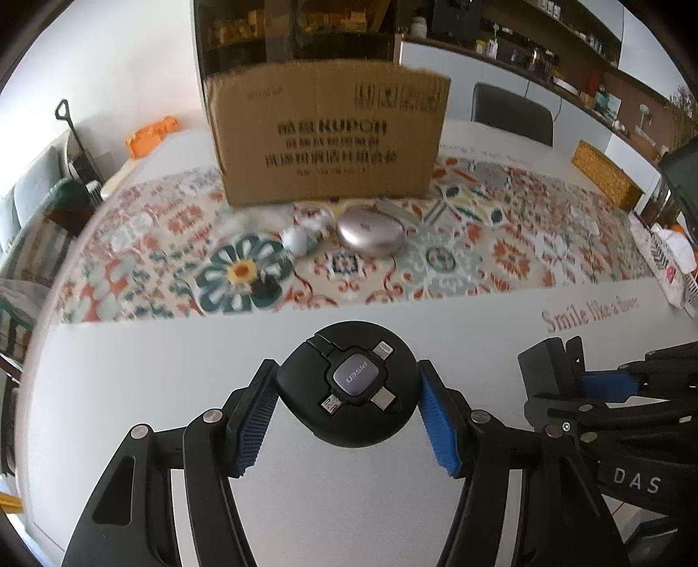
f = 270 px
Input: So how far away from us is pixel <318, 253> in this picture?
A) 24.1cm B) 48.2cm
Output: A) 24.1cm
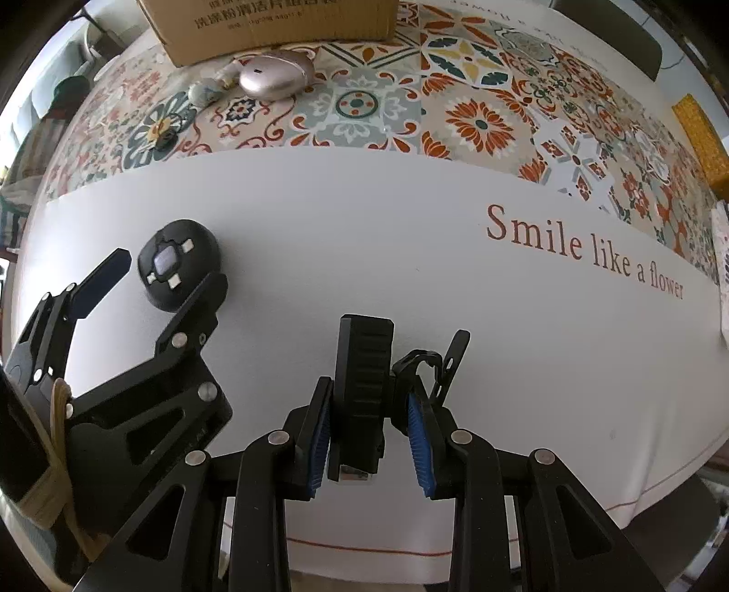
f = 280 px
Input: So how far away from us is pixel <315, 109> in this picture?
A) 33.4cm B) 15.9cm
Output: B) 15.9cm
